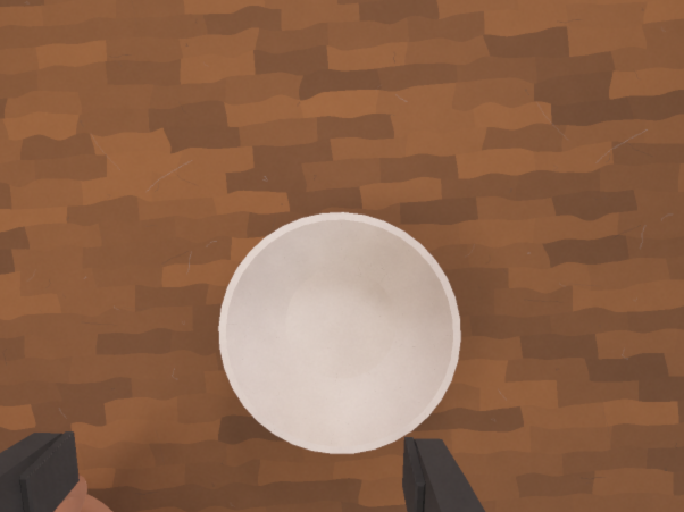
Estimate depth: the surface at <191, 224>.
224 mm
Let me know the depth of the surface at <247, 489>.
225 mm
What's the distance from my viewpoint to the bowl located at <340, 333>?
218 mm
How far is the surface at <55, 13> from me, looking through this camera?
225 mm
